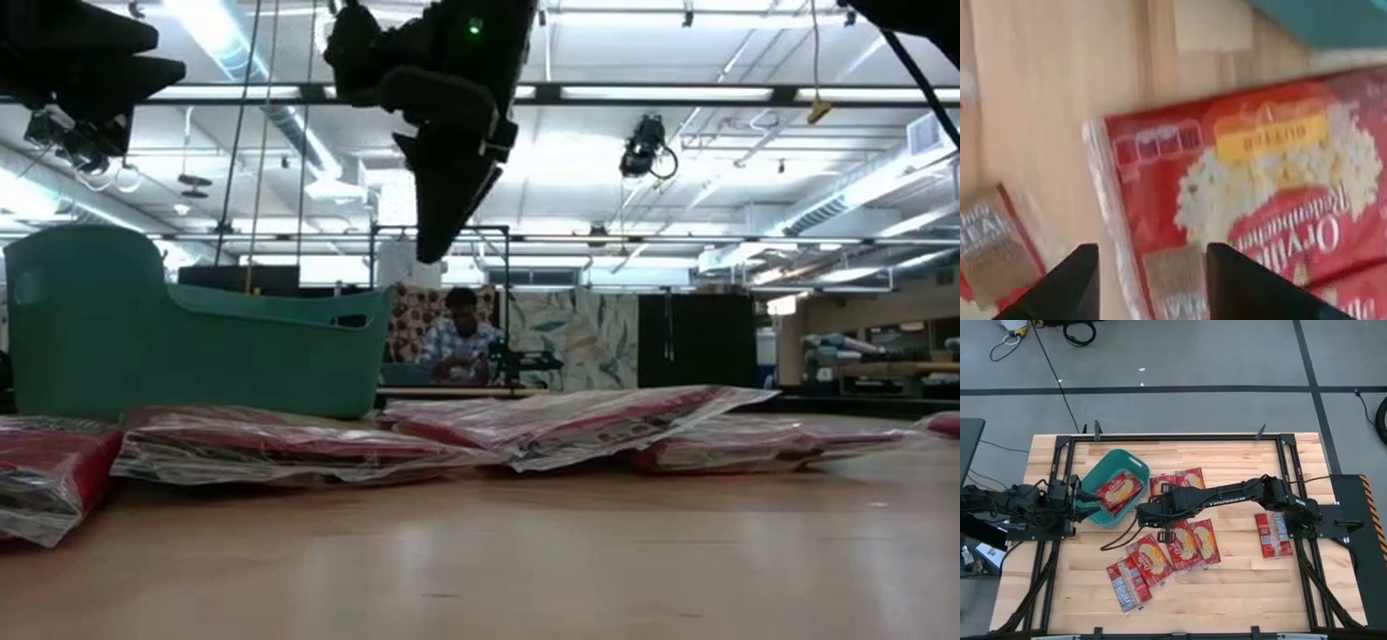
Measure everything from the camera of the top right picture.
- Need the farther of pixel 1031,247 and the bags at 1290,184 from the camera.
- the bags at 1290,184
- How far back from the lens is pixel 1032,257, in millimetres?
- approx. 204 millimetres
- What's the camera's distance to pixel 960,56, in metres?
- approx. 0.189 metres
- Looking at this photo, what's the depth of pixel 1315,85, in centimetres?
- approx. 25.2 centimetres
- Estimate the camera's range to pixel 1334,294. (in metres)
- approx. 0.259 metres
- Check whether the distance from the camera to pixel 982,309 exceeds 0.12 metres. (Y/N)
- Y
